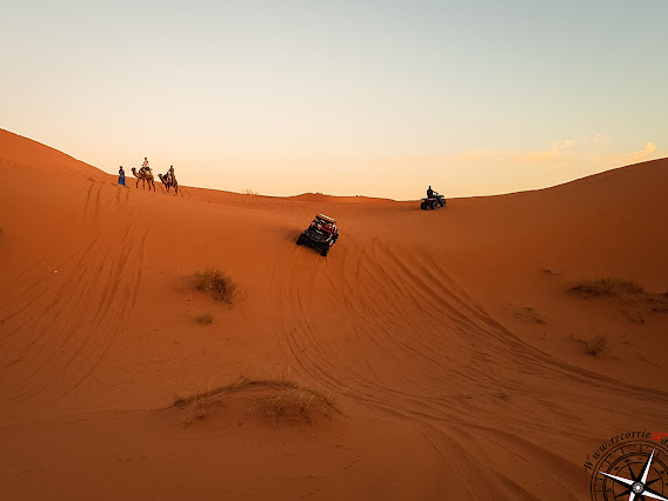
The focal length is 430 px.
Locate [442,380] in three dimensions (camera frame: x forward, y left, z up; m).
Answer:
(8.07, -2.04, -2.45)

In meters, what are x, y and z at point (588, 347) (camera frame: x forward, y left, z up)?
(9.26, -5.46, -2.08)

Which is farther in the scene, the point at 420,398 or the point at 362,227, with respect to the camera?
the point at 362,227

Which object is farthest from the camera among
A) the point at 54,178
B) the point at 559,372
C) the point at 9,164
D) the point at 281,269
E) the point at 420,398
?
the point at 9,164

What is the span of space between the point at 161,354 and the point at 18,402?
251 centimetres

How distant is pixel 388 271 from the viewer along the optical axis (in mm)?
14345

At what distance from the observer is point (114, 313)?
32.0 feet

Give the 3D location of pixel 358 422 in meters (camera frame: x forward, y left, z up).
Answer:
(5.24, -0.29, -2.11)

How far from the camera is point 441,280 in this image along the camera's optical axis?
13.6 m

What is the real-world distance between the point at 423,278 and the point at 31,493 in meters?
11.6

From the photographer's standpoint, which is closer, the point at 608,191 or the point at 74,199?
the point at 74,199

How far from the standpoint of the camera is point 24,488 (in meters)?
3.71

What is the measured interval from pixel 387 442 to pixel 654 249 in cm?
1241

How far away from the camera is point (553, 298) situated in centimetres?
1194

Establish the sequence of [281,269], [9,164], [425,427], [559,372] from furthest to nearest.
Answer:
[9,164] → [281,269] → [559,372] → [425,427]

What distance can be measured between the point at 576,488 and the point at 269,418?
10.4ft

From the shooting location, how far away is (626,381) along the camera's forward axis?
8.12m

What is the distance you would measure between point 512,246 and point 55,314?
46.1 ft

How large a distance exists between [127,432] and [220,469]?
1559 mm

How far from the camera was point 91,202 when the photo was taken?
48.0 ft

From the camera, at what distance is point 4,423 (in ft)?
18.3

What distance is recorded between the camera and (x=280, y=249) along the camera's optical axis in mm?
14651

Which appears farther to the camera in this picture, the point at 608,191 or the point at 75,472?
the point at 608,191
